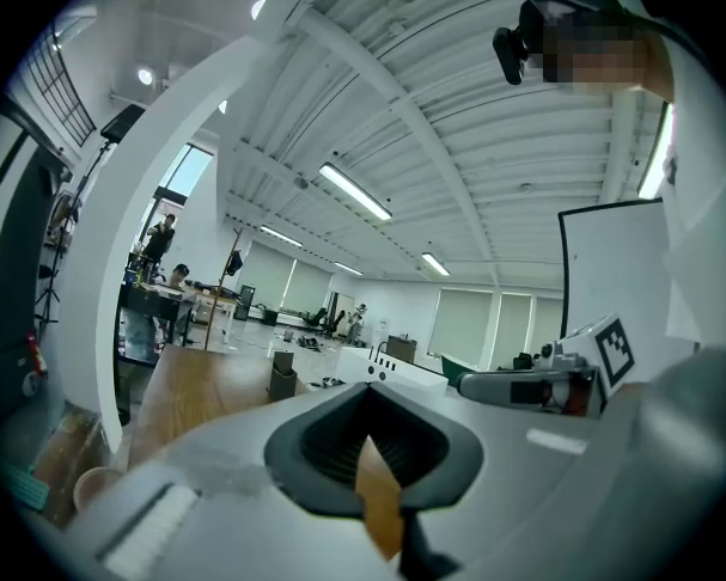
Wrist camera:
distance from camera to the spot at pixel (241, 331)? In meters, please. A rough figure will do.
3.49 meters, roughly.

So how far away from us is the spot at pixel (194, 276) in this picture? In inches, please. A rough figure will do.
About 155 inches from the camera.

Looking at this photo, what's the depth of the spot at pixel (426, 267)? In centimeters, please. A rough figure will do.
Roughly 449 centimeters from the viewpoint.

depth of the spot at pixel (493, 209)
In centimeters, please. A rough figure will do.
Looks like 200 centimeters.

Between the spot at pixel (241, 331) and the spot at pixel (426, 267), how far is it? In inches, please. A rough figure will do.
My estimate is 184 inches.

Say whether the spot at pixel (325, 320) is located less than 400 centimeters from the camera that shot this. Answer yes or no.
No

